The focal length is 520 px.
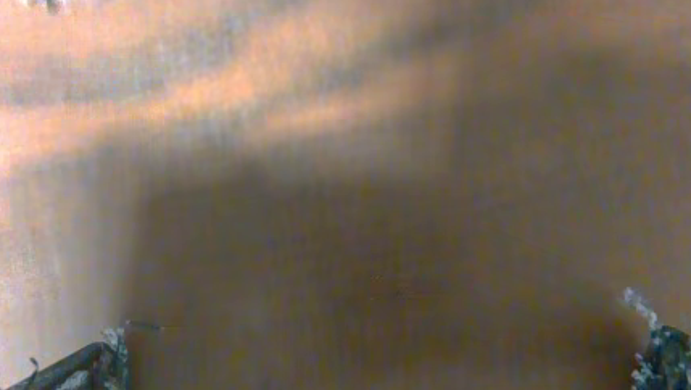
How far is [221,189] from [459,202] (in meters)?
0.047

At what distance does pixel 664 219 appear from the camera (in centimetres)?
9.9

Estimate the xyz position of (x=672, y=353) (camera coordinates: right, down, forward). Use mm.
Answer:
(53, 26, 81)

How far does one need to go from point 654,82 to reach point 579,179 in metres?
0.026

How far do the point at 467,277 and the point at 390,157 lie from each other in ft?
0.091

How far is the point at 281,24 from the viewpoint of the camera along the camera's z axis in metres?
0.108

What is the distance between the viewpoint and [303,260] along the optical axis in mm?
101

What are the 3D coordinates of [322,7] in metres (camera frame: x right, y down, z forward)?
(-0.004, -0.038, 0.108)

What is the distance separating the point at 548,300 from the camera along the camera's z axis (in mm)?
98

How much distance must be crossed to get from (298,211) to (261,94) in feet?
0.082

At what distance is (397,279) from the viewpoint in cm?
10.0

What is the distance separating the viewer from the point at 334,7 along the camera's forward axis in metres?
0.108

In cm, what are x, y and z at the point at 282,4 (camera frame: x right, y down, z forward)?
(-1.3, -3.9, 10.8)

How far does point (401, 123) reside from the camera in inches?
4.08

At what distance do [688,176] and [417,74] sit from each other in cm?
5.7

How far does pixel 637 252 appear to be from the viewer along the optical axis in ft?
0.322

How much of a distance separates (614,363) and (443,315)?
0.033m

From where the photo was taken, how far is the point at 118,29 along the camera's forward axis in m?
0.109
